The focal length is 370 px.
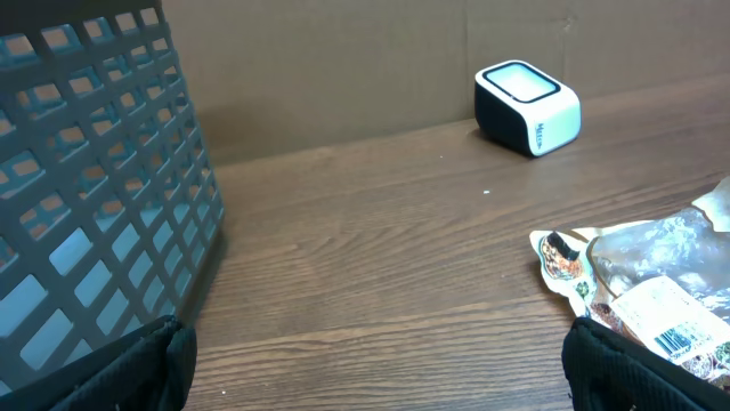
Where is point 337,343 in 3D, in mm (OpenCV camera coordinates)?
(-23, 105, 285)

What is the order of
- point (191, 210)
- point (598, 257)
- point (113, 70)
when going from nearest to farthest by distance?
1. point (113, 70)
2. point (598, 257)
3. point (191, 210)

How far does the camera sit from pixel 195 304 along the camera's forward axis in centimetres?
33.1

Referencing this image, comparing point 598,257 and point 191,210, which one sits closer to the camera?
point 598,257

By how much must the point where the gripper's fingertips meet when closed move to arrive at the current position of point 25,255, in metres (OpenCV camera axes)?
(-0.152, -0.012, 0.069)

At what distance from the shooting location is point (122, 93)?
24.5cm

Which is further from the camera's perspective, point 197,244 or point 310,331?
point 197,244

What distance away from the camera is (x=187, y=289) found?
302 mm

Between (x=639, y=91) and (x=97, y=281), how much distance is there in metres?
0.71

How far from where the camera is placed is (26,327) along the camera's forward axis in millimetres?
161

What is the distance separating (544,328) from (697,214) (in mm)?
139

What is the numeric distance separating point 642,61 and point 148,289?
2.299ft

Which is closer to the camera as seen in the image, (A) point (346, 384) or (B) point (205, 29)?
(A) point (346, 384)

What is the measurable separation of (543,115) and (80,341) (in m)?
0.47

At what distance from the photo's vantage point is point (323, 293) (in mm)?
331

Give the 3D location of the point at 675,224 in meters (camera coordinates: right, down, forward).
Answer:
(0.224, 0.013, 0.266)

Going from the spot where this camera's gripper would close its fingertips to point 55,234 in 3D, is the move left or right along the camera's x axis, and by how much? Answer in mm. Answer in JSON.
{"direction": "left", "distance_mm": 152}

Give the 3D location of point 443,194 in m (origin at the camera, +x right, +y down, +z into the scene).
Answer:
(0.088, -0.014, 0.429)

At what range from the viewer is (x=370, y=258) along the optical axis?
1.180 feet

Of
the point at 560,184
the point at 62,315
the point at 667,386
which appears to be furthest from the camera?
the point at 560,184

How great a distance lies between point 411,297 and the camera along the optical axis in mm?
310

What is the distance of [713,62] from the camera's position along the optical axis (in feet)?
1.84

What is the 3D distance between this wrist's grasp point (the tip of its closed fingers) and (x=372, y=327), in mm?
205

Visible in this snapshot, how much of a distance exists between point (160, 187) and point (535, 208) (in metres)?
0.34

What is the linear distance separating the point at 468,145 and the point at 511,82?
0.10 meters

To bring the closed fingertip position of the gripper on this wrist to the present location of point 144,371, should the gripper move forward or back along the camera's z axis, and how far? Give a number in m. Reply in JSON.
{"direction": "back", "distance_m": 0.018}

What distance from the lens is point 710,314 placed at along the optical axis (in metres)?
0.21
